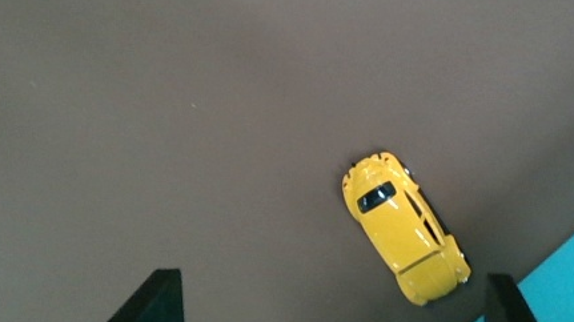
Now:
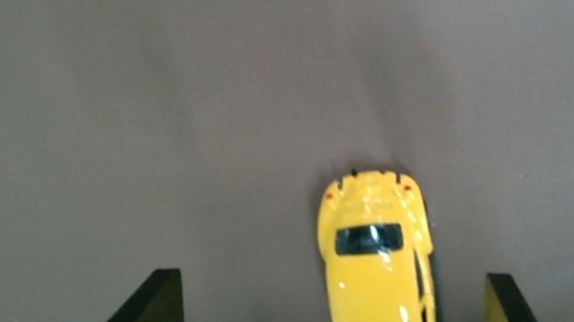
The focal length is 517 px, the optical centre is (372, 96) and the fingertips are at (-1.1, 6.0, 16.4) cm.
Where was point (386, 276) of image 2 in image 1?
[396, 213]
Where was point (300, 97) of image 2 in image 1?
[302, 137]
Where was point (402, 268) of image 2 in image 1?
[402, 204]
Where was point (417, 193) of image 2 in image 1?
[393, 159]
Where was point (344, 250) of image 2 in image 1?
[366, 210]
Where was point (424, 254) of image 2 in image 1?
[413, 192]
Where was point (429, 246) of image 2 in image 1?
[414, 186]
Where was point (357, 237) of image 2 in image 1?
[371, 199]
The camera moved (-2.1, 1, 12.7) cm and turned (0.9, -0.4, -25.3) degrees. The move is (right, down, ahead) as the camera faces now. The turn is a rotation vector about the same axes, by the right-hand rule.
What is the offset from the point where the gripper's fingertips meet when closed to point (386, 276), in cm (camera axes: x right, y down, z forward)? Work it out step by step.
Match in image 1: (396, 213)
Lens distortion: small
Without the rotation = (396, 213) rotated by (-0.9, 0.4, 25.3) degrees = (345, 221)
Parallax in y = 221 - 276 = -55 px
Pixels from centre = 221 - 96 = 125 px
Depth = (focal length · move down - pixels from centre · move ahead) / parallax = (517 · 1 - 125 · 12.7) / (-55) = (517 - 1587.5) / (-55) = -1070.5 / (-55) = 19.5 cm
Right of the camera = (x - centre x) · depth / focal length = (386 - 372) · 19.5 / 517 = 0.5 cm
Down from the camera = (y - centre y) · depth / focal length = (276 - 96) · 19.5 / 517 = 6.8 cm
From the fingertips = (right, down, depth) - fingertips = (0.5, 6.8, 19.5) - (-1.1, 6.0, 16.4) = (1.6, 0.8, 3.1) cm
Between the fingers? no
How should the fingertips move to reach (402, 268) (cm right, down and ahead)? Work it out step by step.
Match in image 1: (402, 204)
Lens distortion: small
Without the rotation = (402, 204) rotated by (-0.9, 0.4, 25.3) degrees = (355, 216)
Parallax in y = 216 - 268 = -52 px
Pixels from centre = 216 - 96 = 120 px
Depth = (focal length · move down - pixels from centre · move ahead) / parallax = (517 · 1 - 120 · 12.7) / (-52) = (517 - 1524) / (-52) = -1007 / (-52) = 19.4 cm
Right of the camera = (x - centre x) · depth / focal length = (402 - 372) · 19.4 / 517 = 1.1 cm
Down from the camera = (y - centre y) · depth / focal length = (268 - 96) · 19.4 / 517 = 6.5 cm
From the fingertips = (right, down, depth) - fingertips = (1.1, 6.5, 19.4) - (-1.1, 6.0, 16.4) = (2.2, 0.5, 3.0) cm
Between the fingers? no
